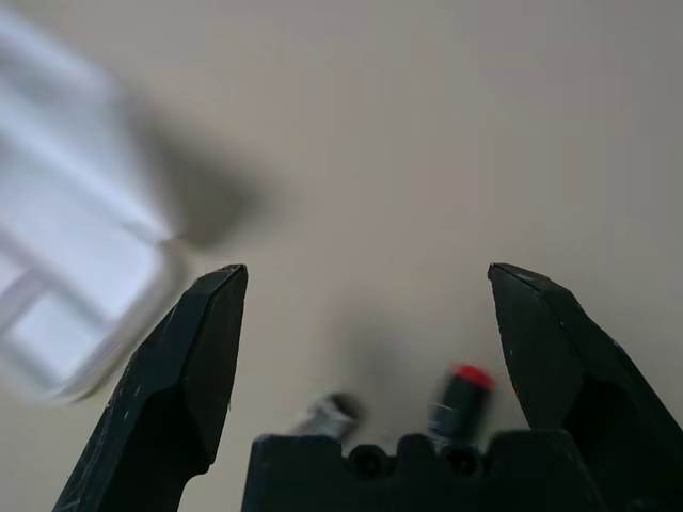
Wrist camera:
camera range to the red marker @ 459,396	0.171 m
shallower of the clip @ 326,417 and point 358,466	point 358,466
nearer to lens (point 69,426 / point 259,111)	point 69,426
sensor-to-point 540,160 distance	0.211 m
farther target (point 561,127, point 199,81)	point 199,81
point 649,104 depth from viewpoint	0.214 m
